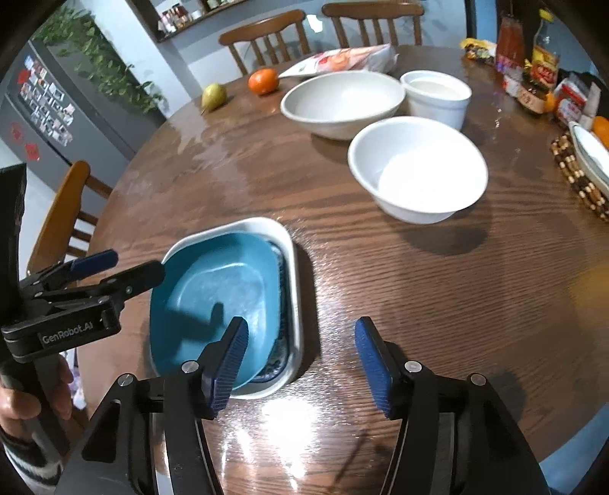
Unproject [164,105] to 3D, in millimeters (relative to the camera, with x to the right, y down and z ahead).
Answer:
(-858, -960, 1029)

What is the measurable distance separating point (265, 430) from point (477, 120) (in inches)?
17.22

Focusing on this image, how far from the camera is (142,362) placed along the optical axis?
0.667 ft

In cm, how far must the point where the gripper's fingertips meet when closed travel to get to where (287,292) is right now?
4.4

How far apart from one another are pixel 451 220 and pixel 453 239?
0.019 m

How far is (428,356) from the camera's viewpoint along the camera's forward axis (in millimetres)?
141

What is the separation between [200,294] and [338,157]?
20.5 centimetres

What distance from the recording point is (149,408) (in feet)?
0.198

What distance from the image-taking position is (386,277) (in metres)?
0.175

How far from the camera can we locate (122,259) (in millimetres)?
292

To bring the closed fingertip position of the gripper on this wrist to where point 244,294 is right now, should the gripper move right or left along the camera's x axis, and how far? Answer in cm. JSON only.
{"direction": "left", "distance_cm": 5.0}

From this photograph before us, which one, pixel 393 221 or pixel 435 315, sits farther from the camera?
pixel 393 221

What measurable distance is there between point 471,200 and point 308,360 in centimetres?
16.6

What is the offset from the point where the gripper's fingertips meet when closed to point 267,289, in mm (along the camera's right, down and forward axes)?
(-28, -13, 53)

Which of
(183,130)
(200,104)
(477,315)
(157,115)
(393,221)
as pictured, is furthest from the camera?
(157,115)

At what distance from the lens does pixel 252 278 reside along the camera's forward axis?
194 millimetres

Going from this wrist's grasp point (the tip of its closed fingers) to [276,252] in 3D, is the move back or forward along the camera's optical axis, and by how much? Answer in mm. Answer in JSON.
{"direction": "forward", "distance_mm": 66}

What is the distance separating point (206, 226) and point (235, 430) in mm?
217

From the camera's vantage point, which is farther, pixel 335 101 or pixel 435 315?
pixel 335 101

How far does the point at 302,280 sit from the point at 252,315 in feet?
0.165

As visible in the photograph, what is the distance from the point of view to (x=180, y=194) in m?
0.306

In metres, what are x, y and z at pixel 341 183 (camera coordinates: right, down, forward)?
(0.040, -0.077, 0.226)

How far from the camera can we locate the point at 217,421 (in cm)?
15.9

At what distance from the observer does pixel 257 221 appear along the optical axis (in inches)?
7.78

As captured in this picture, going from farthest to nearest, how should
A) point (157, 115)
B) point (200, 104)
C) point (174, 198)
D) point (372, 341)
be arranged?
point (157, 115), point (200, 104), point (174, 198), point (372, 341)

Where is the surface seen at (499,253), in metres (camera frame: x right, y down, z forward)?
(0.172, -0.006, 0.151)

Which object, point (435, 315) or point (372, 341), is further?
point (435, 315)
